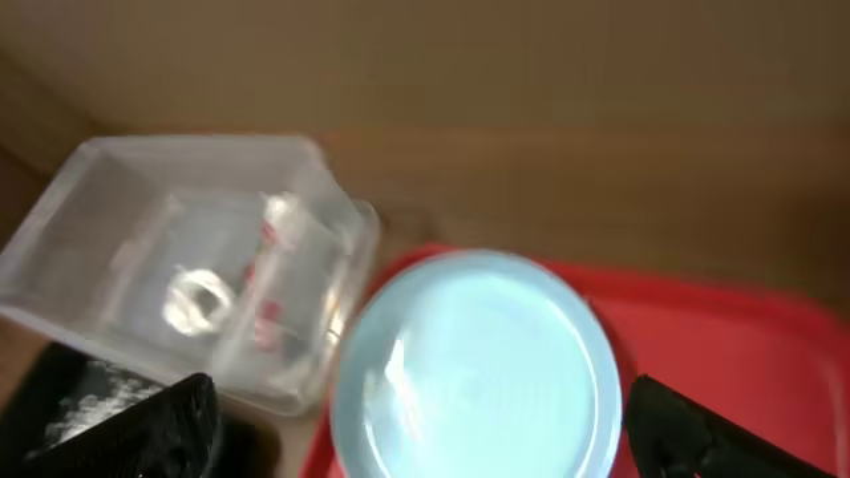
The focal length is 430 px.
tool tip to the pale blue bowl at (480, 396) (inches): 8
side offset from the gripper to the red tray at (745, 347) (inches): right: 7
the red tray camera range (inches): 10
